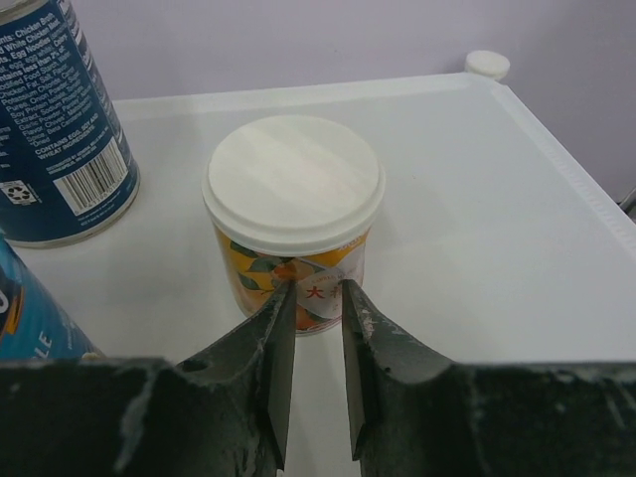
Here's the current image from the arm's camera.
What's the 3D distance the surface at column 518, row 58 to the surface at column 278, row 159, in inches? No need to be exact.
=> About 13 in
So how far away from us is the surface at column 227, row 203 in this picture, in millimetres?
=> About 124 mm
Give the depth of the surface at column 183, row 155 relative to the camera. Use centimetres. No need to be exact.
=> About 25 cm
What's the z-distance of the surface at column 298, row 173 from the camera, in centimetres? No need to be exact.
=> About 13 cm
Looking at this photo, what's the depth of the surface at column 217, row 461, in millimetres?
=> About 54 mm
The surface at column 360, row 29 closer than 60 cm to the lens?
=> Yes
